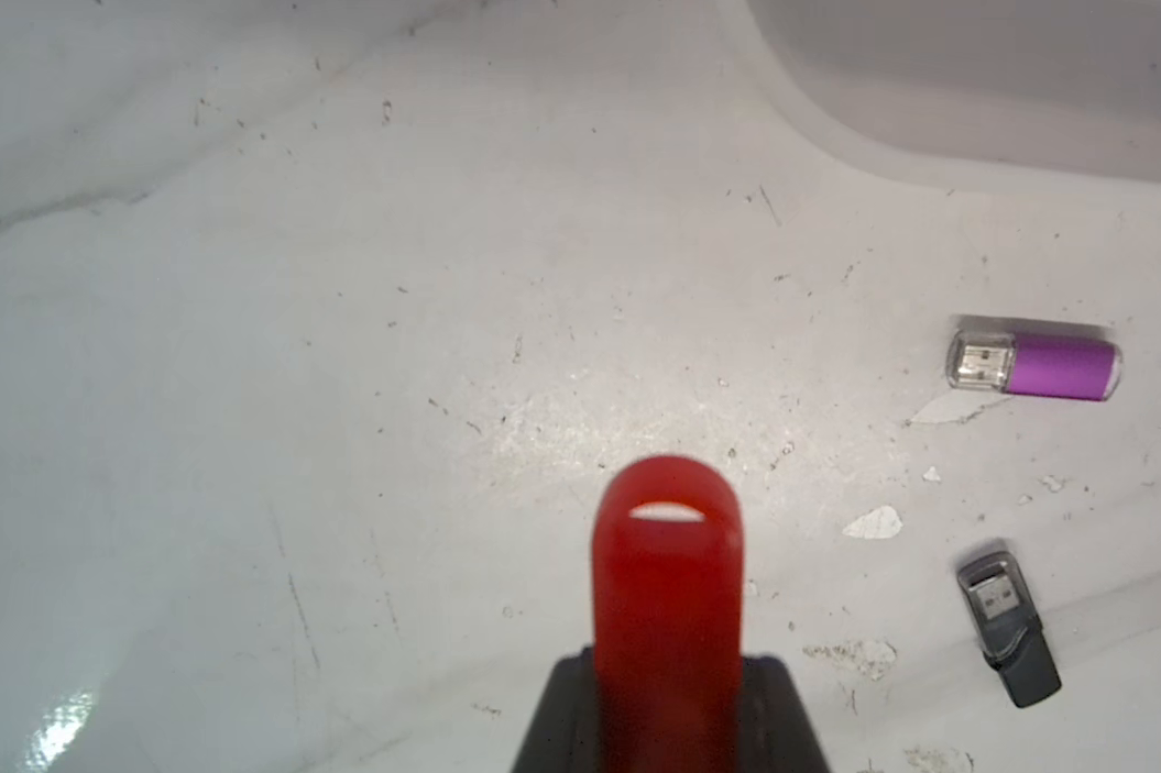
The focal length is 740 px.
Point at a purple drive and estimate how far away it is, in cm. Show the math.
Position in the image: (1062, 370)
Endpoints: (948, 359), (1119, 371)
Span in the image = √((1119 - 948)² + (371 - 359)²) = 171 px
True span ≈ 5.1 cm
Distance = focal length × true span / span in the image = 740 × 5.1 / 171 = 22.1 cm
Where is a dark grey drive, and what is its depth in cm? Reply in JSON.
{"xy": [1015, 635], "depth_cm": 23.9}
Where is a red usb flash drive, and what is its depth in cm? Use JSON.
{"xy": [664, 603], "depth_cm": 8.1}
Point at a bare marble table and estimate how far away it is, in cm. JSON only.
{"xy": [101, 317], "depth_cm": 20.3}
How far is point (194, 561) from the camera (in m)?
0.22
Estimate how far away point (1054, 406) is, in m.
0.23
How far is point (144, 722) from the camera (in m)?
0.24
